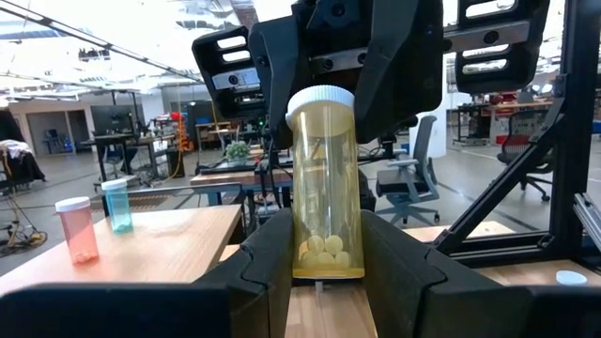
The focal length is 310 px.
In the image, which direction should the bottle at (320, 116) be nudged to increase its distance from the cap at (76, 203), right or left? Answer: right
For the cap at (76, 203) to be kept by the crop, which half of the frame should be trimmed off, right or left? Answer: right
